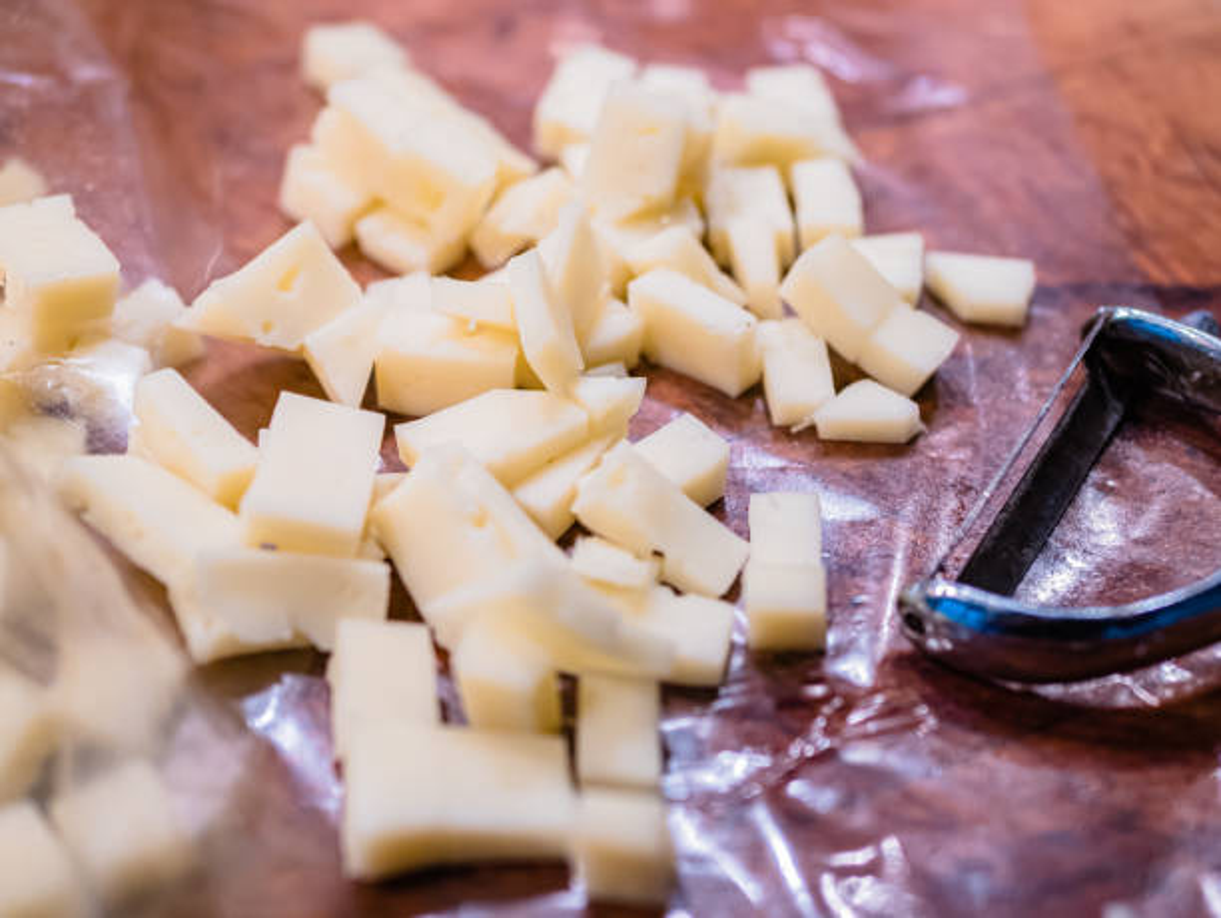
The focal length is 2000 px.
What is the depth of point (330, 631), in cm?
24.0
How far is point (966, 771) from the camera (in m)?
0.234
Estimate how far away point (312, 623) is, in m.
0.240
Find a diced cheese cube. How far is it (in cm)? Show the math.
Position in the image: (451, 799)
Edge pixels: (344, 807), (571, 789)
Size in pixels = sqrt((571 - 344)**2 + (807 - 789)**2) = 228 px
Actual size ~ 2.5 cm
Distance = focal length * actual size / size in pixels = 2000 * 2.5 / 228 = 21.9 cm
